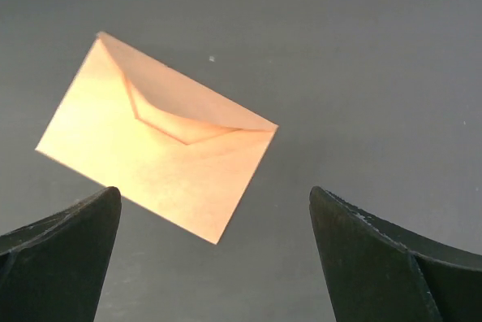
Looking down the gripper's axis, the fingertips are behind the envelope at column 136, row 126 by 10.2 centimeters.
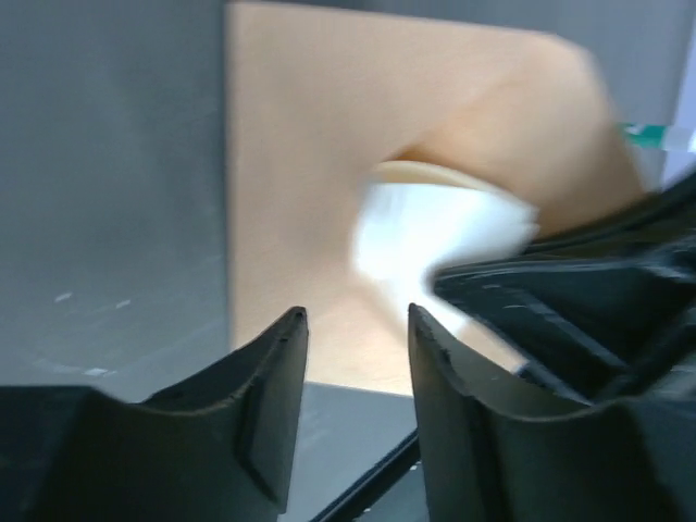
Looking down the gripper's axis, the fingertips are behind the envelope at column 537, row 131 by 5.6 centimeters.
